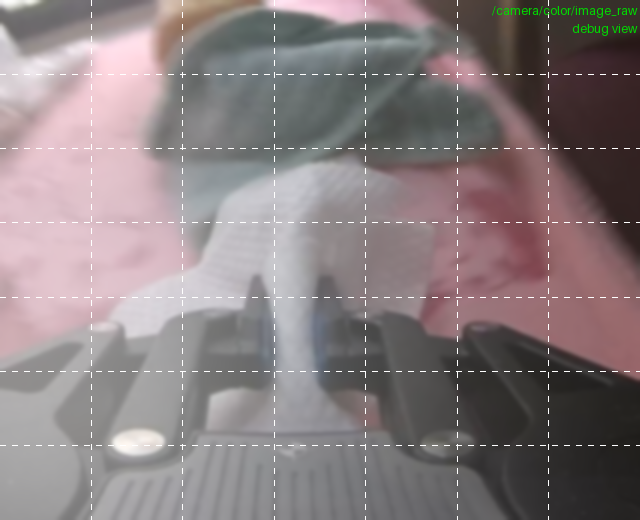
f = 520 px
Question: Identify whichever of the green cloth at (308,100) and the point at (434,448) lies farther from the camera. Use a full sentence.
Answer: Of the green cloth at (308,100) and the point at (434,448), the one farther from the camera is the green cloth at (308,100).

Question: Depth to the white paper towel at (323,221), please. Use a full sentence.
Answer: The white paper towel at (323,221) is at a depth of 13.7 centimeters.

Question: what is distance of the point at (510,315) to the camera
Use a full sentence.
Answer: From where the picture was taken, the point at (510,315) is about 18.7 centimeters away.

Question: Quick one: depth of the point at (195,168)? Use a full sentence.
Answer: Seen from the camera, the point at (195,168) lies at a depth of 24.5 centimeters.

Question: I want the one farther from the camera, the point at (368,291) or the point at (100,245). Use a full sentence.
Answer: Checking the point at (368,291) against the point at (100,245), the farther from the camera turns out to be the point at (100,245).

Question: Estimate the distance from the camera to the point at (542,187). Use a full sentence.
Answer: From where the picture was taken, the point at (542,187) is about 23.4 centimeters away.

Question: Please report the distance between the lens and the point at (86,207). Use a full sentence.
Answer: The camera sees the point at (86,207) at a depth of 27.7 centimeters.

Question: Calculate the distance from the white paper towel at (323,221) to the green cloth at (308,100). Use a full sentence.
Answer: The direct distance between the white paper towel at (323,221) and the green cloth at (308,100) works out to 10.9 centimeters.

